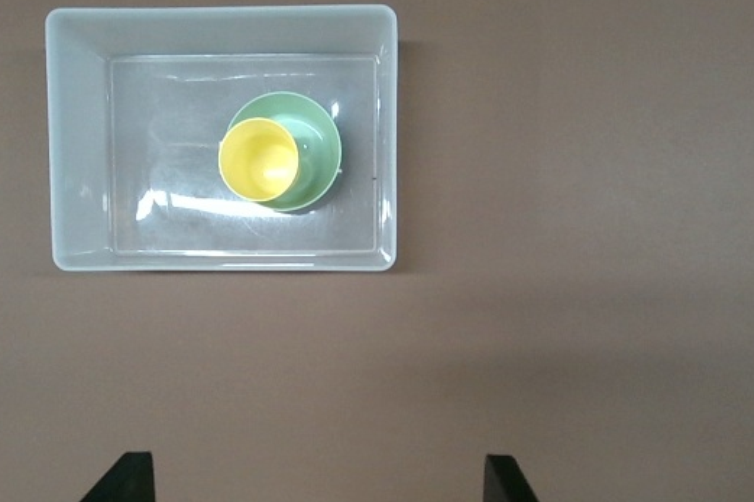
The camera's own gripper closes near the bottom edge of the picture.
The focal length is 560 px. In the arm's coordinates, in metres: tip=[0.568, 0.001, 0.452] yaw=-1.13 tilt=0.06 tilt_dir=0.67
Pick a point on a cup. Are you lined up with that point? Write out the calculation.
Cup: pixel (258, 158)
Spot straight below the gripper: (352, 321)
Offset right in the picture ≈ -0.087 m
Offset up in the picture ≈ 0.168 m
Picture right, in the arm's axes = (cos(yaw), sin(yaw)) = (cos(-1.13), sin(-1.13)) = (0.427, -0.904)
Picture up, in the arm's axes = (-sin(yaw), cos(yaw)) = (0.904, 0.427)
Move = offset right × picture right + offset up × picture up = -0.087 × (0.427, -0.904) + 0.168 × (0.904, 0.427) = (0.115, 0.150) m
New position = tip + move = (0.568, 0.001) + (0.115, 0.150) = (0.683, 0.151) m
Length of the move = √(0.115² + 0.150²) = 0.189 m
Lined up (within 0.02 m)? 0.189 ≥ 0.02, so no
